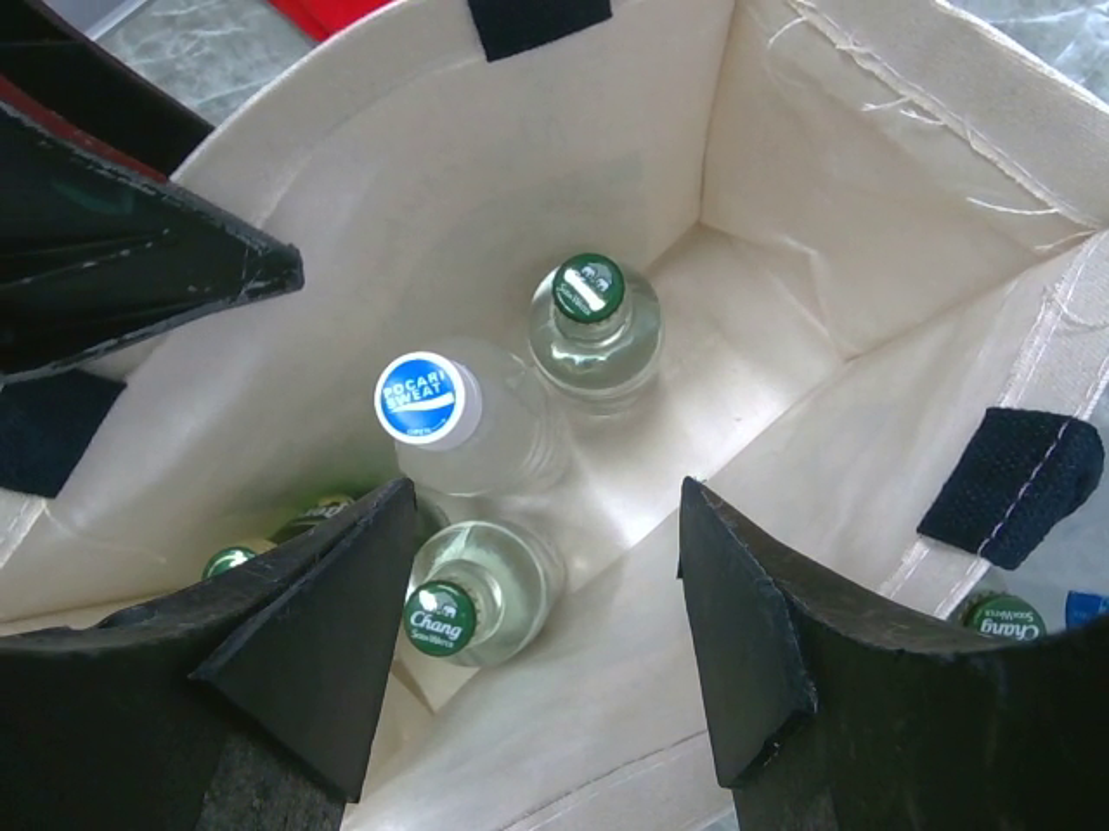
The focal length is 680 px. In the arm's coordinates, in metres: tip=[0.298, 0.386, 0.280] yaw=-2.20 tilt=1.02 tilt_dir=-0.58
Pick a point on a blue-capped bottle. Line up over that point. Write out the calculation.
Blue-capped bottle: pixel (472, 419)
Going straight down, the gripper lands at: (601, 504)
Offset right in the image ≈ -0.031 m
Offset up in the image ≈ 0.026 m
Image right, in the arm's axes = (cos(yaw), sin(yaw)) = (cos(-2.20), sin(-2.20)) = (-0.589, -0.808)
Image up, in the arm's axes = (-sin(yaw), cos(yaw)) = (0.808, -0.589)
Move = offset right × image right + offset up × image up = -0.031 × (-0.589, -0.808) + 0.026 × (0.808, -0.589) = (0.039, 0.010) m
Goal = tip + move = (0.298, 0.386) + (0.039, 0.010) = (0.337, 0.396) m
Length of the move = √(0.039² + 0.010²) = 0.040 m
Lined up already (within 0.02 m)? 0.040 ≥ 0.02, so no
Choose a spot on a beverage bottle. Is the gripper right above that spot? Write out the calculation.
Beverage bottle: pixel (487, 584)
Going straight down, the gripper lands at: (601, 504)
Offset right in the image ≈ -0.038 m
Offset up in the image ≈ -0.033 m
Image right, in the arm's axes = (cos(yaw), sin(yaw)) = (cos(-2.20), sin(-2.20)) = (-0.589, -0.808)
Image up, in the arm's axes = (-sin(yaw), cos(yaw)) = (0.808, -0.589)
Move = offset right × image right + offset up × image up = -0.038 × (-0.589, -0.808) + (-0.033) × (0.808, -0.589) = (-0.004, 0.050) m
Goal = tip + move = (0.298, 0.386) + (-0.004, 0.050) = (0.294, 0.436) m
Length of the move = √((-0.004)² + 0.050²) = 0.050 m
Lined up (within 0.02 m)? 0.050 ≥ 0.02, so no
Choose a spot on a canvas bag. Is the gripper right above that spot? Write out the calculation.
Canvas bag: pixel (853, 191)
Going straight down, the gripper lands at: (601, 504)
Offset right in the image ≈ 0.103 m
Offset up in the image ≈ 0.115 m
Image right, in the arm's axes = (cos(yaw), sin(yaw)) = (cos(-2.20), sin(-2.20)) = (-0.589, -0.808)
Image up, in the arm's axes = (-sin(yaw), cos(yaw)) = (0.808, -0.589)
Move = offset right × image right + offset up × image up = 0.103 × (-0.589, -0.808) + 0.115 × (0.808, -0.589) = (0.032, -0.151) m
Goal = tip + move = (0.298, 0.386) + (0.032, -0.151) = (0.330, 0.235) m
Length of the move = √(0.032² + (-0.151)²) = 0.154 m
Lined up (within 0.02 m)? 0.154 ≥ 0.02, so no
